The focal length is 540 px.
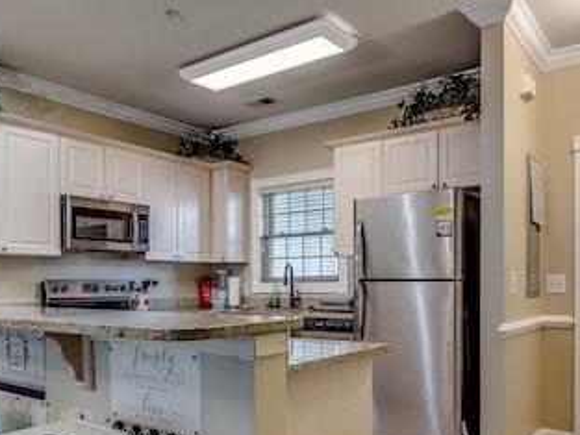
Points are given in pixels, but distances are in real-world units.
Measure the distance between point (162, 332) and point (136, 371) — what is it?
548 mm

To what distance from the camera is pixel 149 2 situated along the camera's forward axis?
3.09 meters

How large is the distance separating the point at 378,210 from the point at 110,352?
7.45ft

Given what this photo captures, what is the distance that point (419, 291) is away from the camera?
3363 millimetres

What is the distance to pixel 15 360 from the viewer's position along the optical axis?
2.12 metres

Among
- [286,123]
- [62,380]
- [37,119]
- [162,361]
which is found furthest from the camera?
[286,123]

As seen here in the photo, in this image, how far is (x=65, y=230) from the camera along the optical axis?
4001 millimetres

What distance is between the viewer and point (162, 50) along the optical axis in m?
3.69

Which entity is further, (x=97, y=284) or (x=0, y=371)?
(x=97, y=284)

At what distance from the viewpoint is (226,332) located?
1281 mm

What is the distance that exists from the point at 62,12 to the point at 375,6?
1780 mm

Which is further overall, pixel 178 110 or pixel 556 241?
pixel 178 110

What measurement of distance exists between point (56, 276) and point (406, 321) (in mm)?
2742

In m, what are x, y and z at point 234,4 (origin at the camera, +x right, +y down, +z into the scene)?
(-0.31, -1.17, 3.09)

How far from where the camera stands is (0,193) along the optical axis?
3.70 metres

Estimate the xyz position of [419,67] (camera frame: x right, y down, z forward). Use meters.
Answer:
(0.95, -1.08, 4.01)

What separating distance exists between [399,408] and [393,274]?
2.83ft

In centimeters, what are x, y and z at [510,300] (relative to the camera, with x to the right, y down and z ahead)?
(128, 49, 305)

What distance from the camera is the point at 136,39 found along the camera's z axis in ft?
11.6

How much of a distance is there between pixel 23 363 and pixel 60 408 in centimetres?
28

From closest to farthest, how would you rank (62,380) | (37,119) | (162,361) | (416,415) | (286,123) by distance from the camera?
(162,361), (62,380), (416,415), (37,119), (286,123)

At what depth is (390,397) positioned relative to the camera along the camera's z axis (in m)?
3.40

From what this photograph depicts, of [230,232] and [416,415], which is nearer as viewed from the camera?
[416,415]
